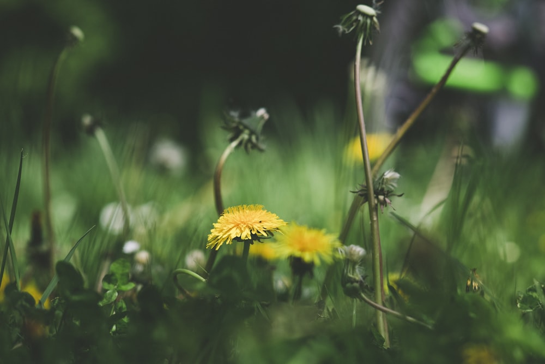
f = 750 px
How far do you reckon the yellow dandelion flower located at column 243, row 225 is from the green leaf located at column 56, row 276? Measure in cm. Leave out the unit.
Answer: 9.8
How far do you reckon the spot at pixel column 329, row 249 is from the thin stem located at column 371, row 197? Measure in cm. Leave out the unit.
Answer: 3.4
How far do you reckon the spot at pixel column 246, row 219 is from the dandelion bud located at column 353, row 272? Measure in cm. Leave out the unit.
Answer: 6.1
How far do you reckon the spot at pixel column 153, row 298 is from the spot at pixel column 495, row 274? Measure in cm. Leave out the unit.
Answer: 23.1
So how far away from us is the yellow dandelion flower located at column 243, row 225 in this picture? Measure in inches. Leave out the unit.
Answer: 14.3
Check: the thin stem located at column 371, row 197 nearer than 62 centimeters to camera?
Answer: yes
